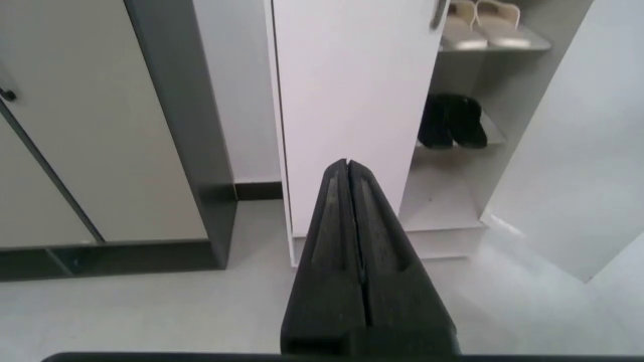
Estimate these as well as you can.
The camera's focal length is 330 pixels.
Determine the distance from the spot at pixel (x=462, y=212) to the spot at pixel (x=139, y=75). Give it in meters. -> 0.785 m
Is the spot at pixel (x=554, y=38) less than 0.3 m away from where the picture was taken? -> No
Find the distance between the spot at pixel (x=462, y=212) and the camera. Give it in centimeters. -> 86.9 cm
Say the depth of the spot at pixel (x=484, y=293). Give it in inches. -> 34.3 in
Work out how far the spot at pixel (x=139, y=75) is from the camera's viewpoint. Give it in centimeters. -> 51.2 cm
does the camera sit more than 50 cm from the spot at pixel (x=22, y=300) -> Yes
